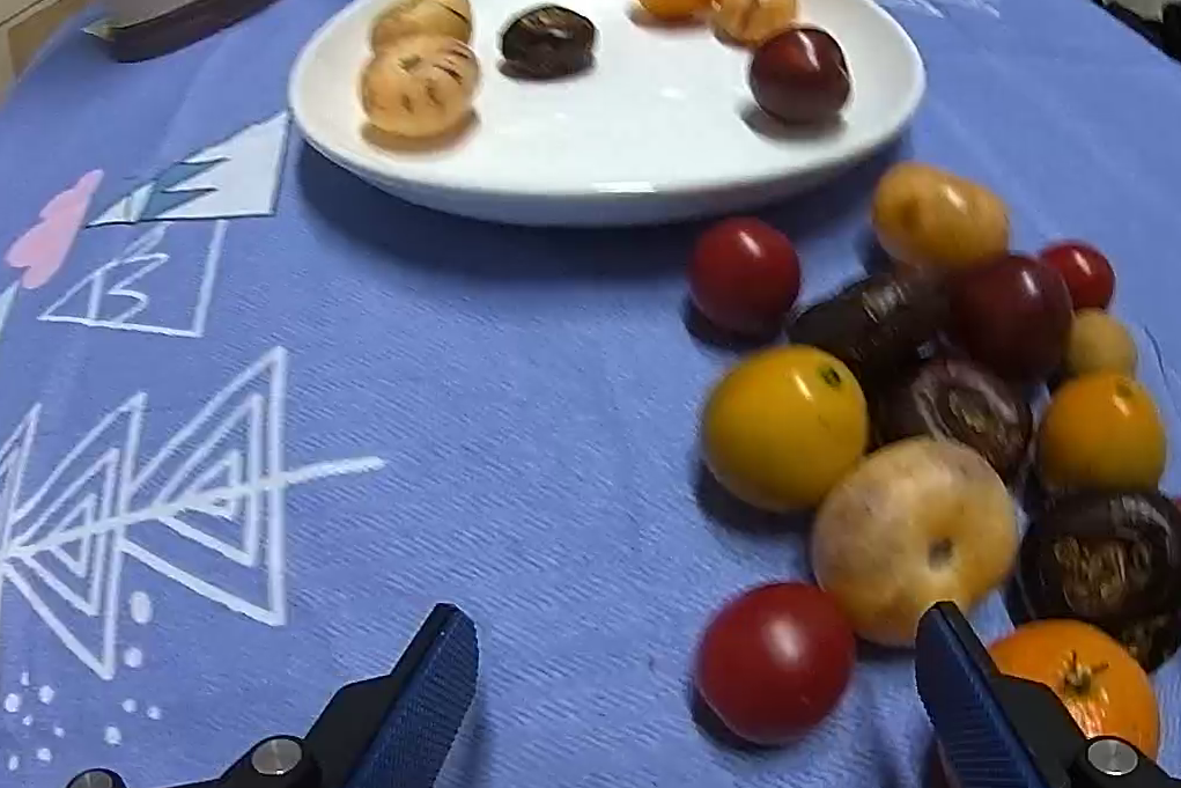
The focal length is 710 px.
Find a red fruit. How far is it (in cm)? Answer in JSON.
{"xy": [774, 661], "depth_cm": 12.4}
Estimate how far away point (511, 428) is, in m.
0.178
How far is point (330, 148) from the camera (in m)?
0.191
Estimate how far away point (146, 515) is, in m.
0.151
